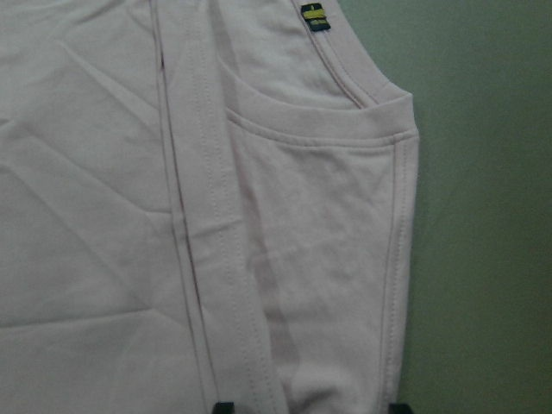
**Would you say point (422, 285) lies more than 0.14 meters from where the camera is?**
yes

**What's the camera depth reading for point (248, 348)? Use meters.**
0.160 meters

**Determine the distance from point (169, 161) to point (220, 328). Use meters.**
0.076 meters

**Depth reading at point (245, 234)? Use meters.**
0.173 meters

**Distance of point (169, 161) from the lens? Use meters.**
0.179 meters

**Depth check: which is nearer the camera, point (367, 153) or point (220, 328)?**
point (220, 328)

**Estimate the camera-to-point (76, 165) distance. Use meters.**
0.175 meters

